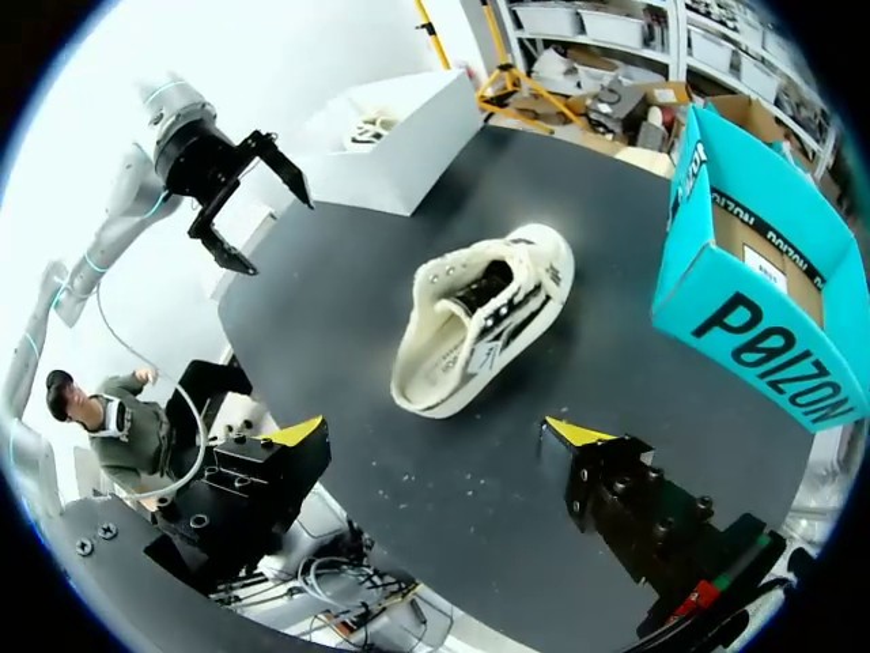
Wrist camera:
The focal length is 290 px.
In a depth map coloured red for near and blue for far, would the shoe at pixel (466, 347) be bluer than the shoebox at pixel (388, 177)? No.
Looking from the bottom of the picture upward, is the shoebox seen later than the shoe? Yes.
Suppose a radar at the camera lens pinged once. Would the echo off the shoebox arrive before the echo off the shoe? No.
